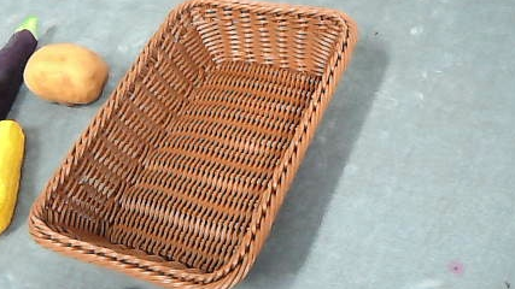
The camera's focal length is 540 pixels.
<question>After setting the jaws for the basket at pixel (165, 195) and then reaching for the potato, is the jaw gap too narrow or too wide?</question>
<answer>too wide</answer>
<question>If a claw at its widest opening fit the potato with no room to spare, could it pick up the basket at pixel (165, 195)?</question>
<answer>no</answer>
